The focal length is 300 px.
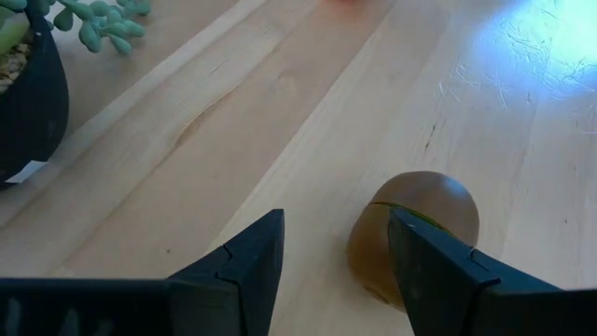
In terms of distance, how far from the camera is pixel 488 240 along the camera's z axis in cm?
17.7

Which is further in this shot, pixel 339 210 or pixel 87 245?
pixel 339 210

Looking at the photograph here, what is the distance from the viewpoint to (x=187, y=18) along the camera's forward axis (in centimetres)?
20.1

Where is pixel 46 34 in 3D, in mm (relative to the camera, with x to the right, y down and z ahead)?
(-98, -52, 114)

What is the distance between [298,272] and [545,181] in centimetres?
18.8

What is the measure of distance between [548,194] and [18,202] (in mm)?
303

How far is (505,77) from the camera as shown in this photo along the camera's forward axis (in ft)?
0.816

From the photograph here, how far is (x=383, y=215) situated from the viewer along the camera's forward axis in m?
0.132

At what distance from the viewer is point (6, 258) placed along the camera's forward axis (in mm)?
122

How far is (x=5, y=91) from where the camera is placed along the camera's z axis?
98 millimetres

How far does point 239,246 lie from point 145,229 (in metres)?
0.086

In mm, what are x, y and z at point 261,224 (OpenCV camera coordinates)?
(-12, 16, 90)

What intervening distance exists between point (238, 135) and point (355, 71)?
3.94 inches

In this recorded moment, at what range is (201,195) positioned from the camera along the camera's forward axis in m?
0.151

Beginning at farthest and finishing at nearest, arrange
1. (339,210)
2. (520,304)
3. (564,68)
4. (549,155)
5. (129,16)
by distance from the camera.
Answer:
(564,68)
(549,155)
(129,16)
(339,210)
(520,304)

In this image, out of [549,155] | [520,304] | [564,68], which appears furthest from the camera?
[564,68]

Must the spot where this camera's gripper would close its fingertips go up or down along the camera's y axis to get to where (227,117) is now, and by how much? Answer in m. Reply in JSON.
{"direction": "up", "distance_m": 0.050}

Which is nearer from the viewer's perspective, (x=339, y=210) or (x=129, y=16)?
(x=339, y=210)

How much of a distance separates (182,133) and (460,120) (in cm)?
18.7

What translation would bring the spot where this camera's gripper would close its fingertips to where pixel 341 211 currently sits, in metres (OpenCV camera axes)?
(0.012, 0.003, 0.055)

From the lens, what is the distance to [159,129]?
0.162 meters

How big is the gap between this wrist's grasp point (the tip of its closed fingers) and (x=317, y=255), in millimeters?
48

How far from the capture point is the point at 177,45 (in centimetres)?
18.9

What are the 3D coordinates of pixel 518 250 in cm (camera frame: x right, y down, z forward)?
(13.0, 4.8, 17.9)

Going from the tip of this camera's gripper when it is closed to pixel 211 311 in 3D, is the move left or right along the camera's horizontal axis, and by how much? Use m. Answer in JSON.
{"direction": "left", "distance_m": 0.024}

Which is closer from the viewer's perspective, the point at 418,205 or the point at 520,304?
the point at 520,304

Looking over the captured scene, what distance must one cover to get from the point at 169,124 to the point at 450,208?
14.8 centimetres
